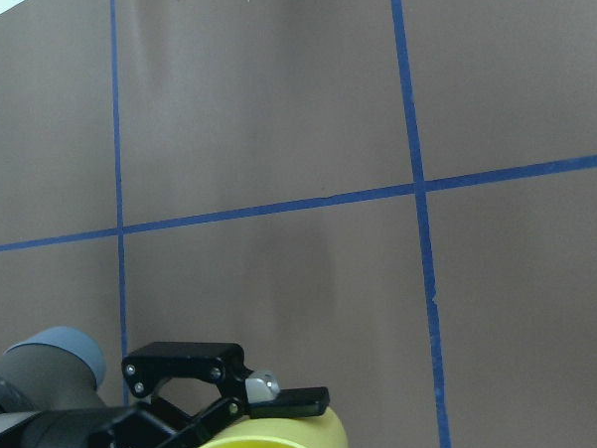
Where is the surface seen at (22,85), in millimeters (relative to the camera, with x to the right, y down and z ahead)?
(-440, -220, 732)

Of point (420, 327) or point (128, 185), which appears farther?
point (128, 185)

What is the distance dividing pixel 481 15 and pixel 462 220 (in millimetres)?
184

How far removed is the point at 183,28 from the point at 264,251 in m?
0.305

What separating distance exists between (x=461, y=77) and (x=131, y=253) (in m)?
0.444

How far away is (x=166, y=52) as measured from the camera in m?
0.585

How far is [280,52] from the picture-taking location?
1.650 ft

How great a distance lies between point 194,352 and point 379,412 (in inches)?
9.38

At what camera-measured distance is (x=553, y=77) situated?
375 mm

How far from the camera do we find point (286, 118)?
49.6cm

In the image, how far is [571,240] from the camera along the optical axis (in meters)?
0.364

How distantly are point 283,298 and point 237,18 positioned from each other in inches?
12.88

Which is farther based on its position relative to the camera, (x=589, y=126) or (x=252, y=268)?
(x=252, y=268)

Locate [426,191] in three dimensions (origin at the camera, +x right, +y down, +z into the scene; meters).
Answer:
(0.118, -0.030, 0.421)

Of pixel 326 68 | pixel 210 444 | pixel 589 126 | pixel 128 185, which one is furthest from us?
pixel 128 185

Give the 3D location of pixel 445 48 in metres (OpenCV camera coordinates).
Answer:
(0.135, -0.162, 0.418)

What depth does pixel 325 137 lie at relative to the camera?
0.473m

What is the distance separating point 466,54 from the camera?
16.10 inches

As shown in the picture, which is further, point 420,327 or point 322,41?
point 322,41

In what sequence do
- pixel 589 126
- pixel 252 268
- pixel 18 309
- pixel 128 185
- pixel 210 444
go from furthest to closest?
pixel 18 309 → pixel 128 185 → pixel 252 268 → pixel 589 126 → pixel 210 444

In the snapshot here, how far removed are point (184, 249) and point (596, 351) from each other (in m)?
0.428

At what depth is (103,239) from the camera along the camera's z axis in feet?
2.051

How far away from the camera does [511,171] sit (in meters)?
0.388
